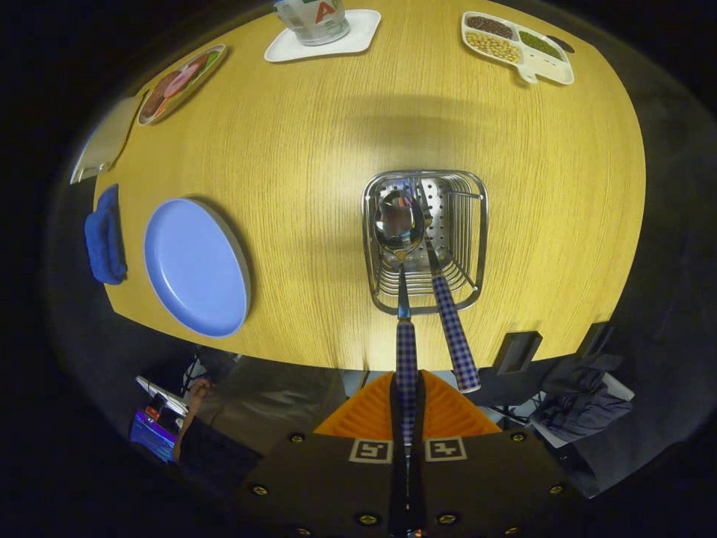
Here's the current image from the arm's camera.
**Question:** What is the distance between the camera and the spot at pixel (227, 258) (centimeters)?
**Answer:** About 27 centimeters from the camera.

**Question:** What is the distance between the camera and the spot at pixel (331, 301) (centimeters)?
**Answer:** About 28 centimeters from the camera.

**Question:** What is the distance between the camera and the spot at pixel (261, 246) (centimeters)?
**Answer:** About 27 centimeters from the camera.

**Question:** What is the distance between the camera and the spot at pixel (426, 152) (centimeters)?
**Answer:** About 20 centimeters from the camera.

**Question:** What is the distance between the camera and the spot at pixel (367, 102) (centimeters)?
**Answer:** About 19 centimeters from the camera.

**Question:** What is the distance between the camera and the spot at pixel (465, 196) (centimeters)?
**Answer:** About 20 centimeters from the camera.

